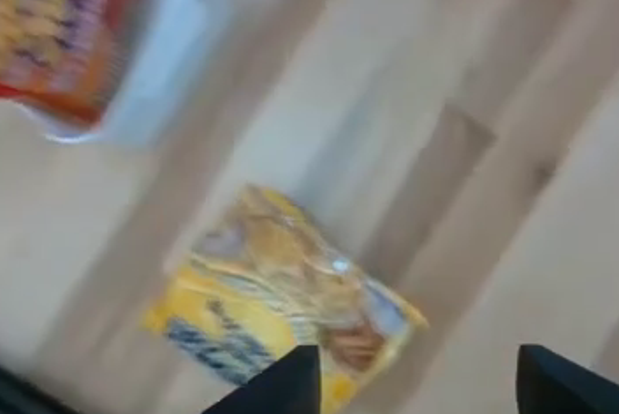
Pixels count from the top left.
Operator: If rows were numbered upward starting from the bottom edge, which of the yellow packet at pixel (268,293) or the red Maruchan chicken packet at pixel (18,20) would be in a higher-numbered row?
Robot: the red Maruchan chicken packet
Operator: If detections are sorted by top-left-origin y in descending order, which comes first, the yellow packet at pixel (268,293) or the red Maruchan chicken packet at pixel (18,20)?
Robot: the yellow packet
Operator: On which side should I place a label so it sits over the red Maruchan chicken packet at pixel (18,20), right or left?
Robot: left
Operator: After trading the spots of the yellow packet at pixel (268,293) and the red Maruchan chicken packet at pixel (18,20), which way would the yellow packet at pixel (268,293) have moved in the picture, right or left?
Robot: left
